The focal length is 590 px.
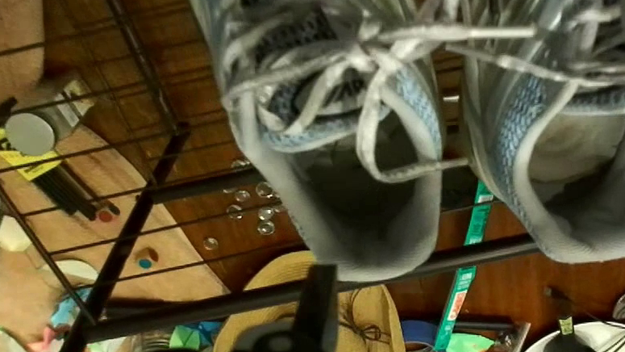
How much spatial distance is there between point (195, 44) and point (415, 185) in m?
0.443

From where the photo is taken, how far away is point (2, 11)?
1.972 feet

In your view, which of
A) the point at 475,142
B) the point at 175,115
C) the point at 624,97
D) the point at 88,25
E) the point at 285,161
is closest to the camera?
the point at 624,97

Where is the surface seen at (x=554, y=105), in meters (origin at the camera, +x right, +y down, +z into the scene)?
(0.087, -0.026, 0.207)

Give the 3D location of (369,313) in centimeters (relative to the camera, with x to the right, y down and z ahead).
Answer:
(7.5, 18.0, 75.8)

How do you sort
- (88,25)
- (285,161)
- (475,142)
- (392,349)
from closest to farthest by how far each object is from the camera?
1. (285,161)
2. (475,142)
3. (88,25)
4. (392,349)

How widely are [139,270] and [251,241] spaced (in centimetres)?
15.1

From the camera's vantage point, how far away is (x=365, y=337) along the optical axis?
0.768 m

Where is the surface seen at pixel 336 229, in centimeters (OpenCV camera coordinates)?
(1.1, 2.3, 25.4)

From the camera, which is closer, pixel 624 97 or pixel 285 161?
pixel 624 97

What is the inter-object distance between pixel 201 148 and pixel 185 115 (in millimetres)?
41

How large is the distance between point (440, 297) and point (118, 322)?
0.494 metres

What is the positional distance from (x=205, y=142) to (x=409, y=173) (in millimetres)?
494

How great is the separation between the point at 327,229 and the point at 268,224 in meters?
0.510

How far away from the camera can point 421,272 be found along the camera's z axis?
353 millimetres

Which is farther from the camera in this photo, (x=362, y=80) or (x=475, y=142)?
(x=475, y=142)

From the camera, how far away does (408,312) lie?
0.811 meters

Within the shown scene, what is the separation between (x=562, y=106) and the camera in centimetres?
20.7

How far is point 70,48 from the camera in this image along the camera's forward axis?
2.116ft

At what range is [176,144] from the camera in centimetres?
65.8

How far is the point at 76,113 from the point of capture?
62.8 centimetres

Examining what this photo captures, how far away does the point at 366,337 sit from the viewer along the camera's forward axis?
76.9 cm

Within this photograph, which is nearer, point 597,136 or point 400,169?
point 400,169
